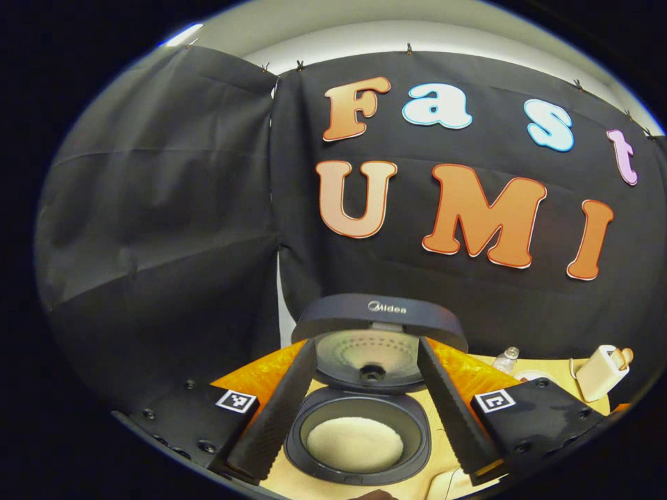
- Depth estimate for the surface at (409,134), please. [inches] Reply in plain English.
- I'd say 24.9 inches.
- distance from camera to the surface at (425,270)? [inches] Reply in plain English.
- The surface at (425,270) sits about 26.7 inches away.
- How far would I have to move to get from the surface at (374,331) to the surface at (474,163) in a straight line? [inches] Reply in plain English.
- ~24.8 inches
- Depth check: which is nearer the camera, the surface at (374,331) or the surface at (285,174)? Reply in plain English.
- The surface at (374,331) is the nearer one.
